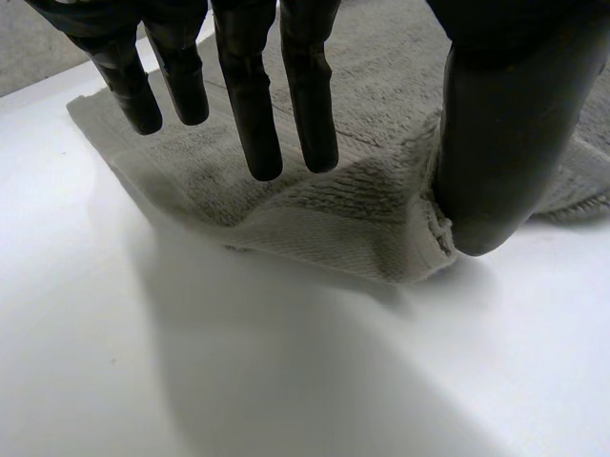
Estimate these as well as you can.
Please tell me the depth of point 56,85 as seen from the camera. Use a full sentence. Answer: Point 56,85 appears at a camera distance of 51.2 cm.
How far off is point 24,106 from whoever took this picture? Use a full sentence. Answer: From the viewpoint of this photo, point 24,106 is 46.7 cm away.
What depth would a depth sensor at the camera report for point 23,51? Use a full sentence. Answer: Relative to the camera, point 23,51 sits at a depth of 53.3 cm.
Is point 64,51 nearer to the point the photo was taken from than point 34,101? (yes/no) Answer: no
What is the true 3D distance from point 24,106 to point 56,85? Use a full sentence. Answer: Point 56,85 lies at a distance from point 24,106 of about 6.4 cm.
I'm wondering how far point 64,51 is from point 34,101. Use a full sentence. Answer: The segment joining point 34,101 and point 64,51 has a length of 13.6 cm.
